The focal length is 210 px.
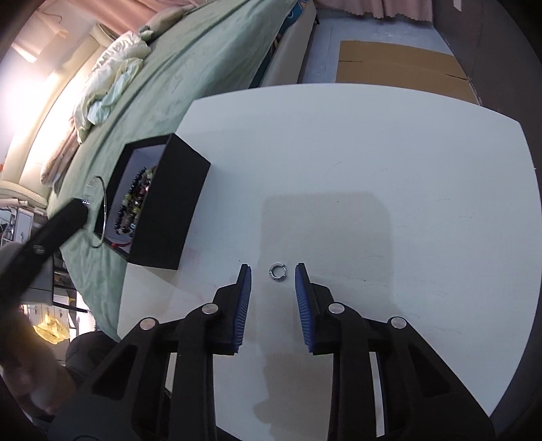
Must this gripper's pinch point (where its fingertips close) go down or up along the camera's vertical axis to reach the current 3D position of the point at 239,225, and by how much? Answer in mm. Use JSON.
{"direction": "up", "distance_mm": 30}

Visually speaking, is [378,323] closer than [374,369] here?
Yes

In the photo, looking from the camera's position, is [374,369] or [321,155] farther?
[321,155]

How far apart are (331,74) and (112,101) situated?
97.7 centimetres

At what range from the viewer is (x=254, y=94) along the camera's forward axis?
0.726 feet

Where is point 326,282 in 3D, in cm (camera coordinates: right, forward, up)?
(3.8, 13.7, -4.5)

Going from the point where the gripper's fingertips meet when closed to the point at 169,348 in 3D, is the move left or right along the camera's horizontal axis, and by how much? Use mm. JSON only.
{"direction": "left", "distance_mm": 42}

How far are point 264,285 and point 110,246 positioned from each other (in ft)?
0.488

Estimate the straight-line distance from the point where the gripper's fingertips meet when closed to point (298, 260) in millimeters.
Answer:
28

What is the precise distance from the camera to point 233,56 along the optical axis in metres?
0.344

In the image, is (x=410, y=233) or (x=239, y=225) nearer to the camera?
(x=410, y=233)

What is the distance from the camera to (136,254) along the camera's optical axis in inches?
5.64

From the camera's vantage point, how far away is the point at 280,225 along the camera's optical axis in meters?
0.163

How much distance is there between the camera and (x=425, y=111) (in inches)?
5.33

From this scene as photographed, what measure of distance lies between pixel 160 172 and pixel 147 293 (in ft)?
0.464

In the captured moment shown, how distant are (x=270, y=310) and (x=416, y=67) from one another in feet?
3.680

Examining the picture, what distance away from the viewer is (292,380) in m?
0.122

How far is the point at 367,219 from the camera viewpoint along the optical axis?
5.43 inches

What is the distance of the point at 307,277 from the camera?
0.105 meters

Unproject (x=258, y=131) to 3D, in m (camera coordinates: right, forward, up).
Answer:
(-0.013, 0.199, 0.088)

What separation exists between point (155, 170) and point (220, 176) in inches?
2.65

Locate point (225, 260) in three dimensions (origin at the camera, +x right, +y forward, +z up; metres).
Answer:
(-0.039, 0.172, -0.036)

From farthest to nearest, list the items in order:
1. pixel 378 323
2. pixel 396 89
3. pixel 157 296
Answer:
pixel 157 296, pixel 396 89, pixel 378 323

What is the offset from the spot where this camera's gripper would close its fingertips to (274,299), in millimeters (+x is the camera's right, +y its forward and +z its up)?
(1, 18, -24)

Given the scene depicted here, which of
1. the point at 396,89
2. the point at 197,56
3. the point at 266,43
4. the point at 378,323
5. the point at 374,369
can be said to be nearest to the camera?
the point at 378,323

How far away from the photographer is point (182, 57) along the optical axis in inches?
15.62

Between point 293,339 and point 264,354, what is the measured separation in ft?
0.092
